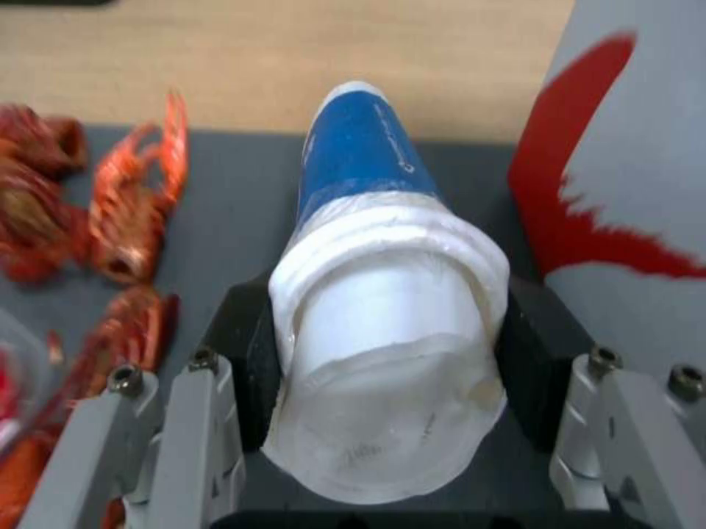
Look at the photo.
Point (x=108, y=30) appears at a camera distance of 312 millimeters.
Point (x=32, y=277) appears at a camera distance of 172 millimeters.
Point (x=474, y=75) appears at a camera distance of 299 millimeters.
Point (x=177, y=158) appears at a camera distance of 221 millimeters.
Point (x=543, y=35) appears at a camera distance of 346 millimeters.
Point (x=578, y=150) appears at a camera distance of 156 millimeters.
